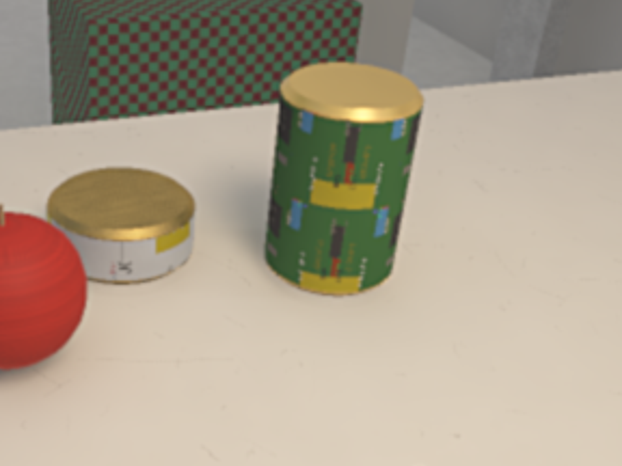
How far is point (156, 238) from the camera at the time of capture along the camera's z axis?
0.516 m

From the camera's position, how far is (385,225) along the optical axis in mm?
525

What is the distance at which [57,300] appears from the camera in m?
0.423

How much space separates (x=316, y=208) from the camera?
51.1 cm

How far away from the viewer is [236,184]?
0.648 metres

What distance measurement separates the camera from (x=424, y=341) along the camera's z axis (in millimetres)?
511

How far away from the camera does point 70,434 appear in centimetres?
41.5

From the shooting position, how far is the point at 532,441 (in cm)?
45.2
